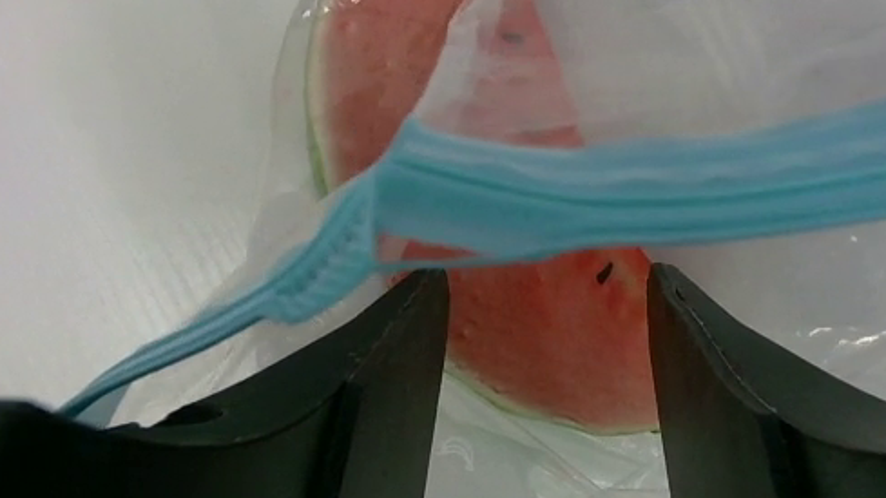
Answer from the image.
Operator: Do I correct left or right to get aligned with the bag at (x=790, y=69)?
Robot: To center on the bag at (x=790, y=69), the arm must translate right.
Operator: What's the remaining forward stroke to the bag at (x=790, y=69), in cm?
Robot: Measured along the approach axis, the fingertips are short of the bag at (x=790, y=69) by 6.3 cm.
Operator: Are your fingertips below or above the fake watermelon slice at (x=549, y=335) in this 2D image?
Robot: In the 2D image, the fingertips are above the fake watermelon slice at (x=549, y=335).
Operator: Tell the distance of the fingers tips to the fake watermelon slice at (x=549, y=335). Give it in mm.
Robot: The fake watermelon slice at (x=549, y=335) is located 15 mm from the end effector's fingertips.
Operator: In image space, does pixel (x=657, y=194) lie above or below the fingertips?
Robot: In the shot, pixel (x=657, y=194) is above the fingertips.
